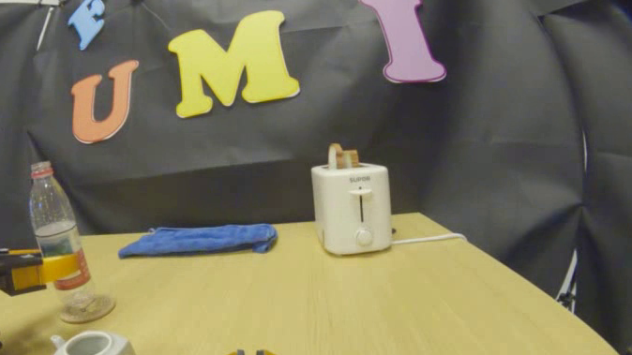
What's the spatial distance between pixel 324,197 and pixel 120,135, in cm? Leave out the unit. 68.8
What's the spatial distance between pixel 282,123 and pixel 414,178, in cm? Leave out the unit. 34.7
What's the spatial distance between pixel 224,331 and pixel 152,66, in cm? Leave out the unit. 86.4
